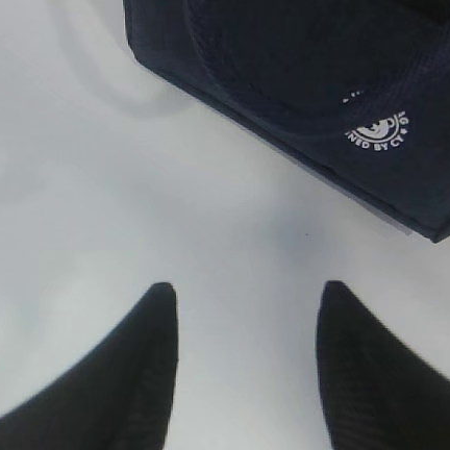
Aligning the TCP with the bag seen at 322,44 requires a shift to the right.
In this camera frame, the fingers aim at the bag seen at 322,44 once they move up.
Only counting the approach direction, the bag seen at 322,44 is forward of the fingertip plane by 13.2 cm.
